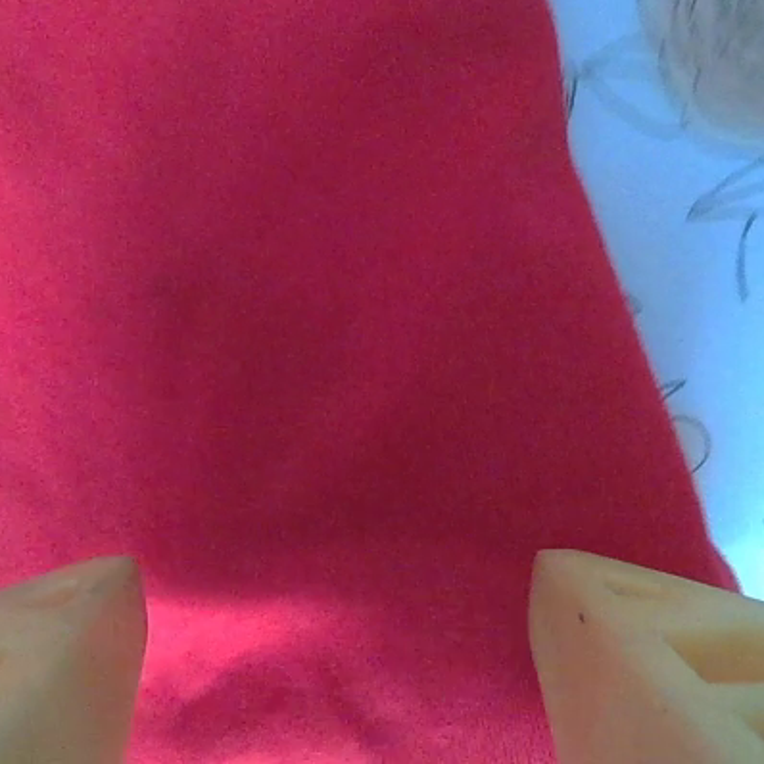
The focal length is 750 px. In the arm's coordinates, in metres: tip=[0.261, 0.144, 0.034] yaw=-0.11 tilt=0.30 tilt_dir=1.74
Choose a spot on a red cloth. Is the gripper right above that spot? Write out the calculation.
Red cloth: at (154, 227)
Spot straight below the gripper: (348, 509)
Error right in the image: about -0.028 m
Error up in the image: about 0.044 m
Image right, in the arm's axes = (cos(yaw), sin(yaw)) = (cos(-0.11), sin(-0.11)) = (0.994, -0.110)
Image up, in the arm's axes = (-sin(yaw), cos(yaw)) = (0.110, 0.994)
Move = error right * image right + error up * image up = -0.028 * (0.994, -0.110) + 0.044 * (0.110, 0.994) = (-0.023, 0.047) m
Goal = tip + move = (0.261, 0.144) + (-0.023, 0.047) = (0.238, 0.191) m
Length of the move = sqrt((-0.023)^2 + 0.047^2) = 0.052 m
Lined up (within 0.02 m)? 0.052 >= 0.02, so no
